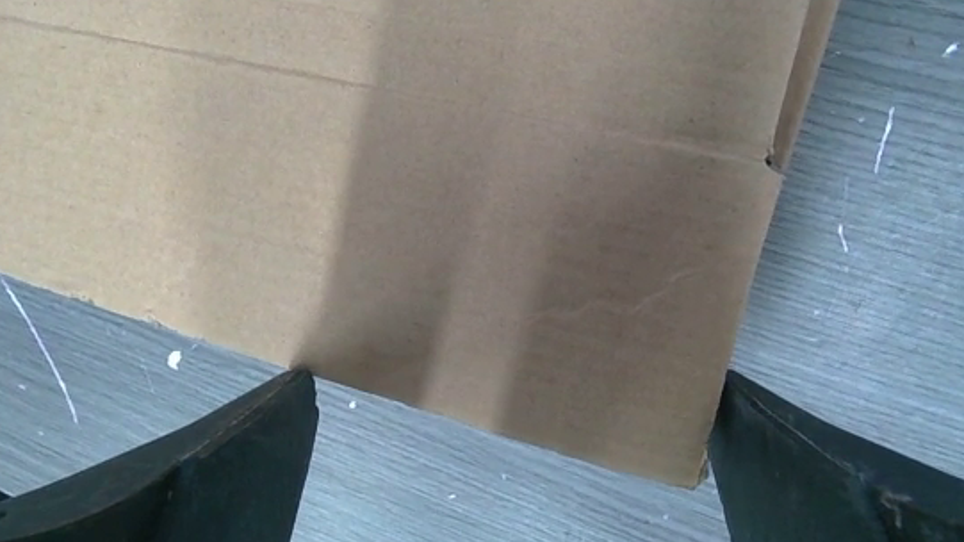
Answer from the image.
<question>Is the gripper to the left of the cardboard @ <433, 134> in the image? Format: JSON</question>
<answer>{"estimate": false}</answer>
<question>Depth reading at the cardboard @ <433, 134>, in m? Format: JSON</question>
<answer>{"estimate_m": 0.13}</answer>
